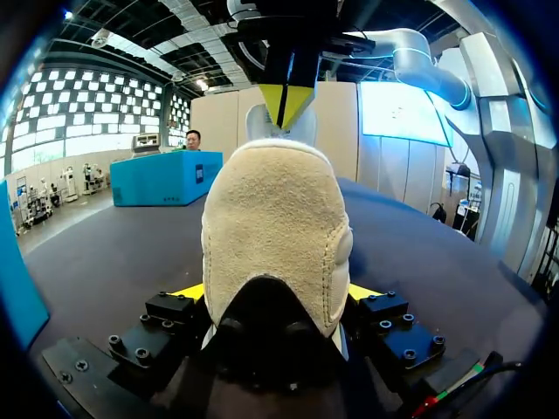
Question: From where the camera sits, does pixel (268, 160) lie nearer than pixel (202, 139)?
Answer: yes

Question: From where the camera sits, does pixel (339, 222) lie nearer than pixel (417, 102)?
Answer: yes

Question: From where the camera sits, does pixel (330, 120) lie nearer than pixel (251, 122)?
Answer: no

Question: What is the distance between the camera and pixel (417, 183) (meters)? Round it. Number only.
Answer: 2.0

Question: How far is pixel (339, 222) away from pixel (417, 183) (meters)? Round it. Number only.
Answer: 2.8

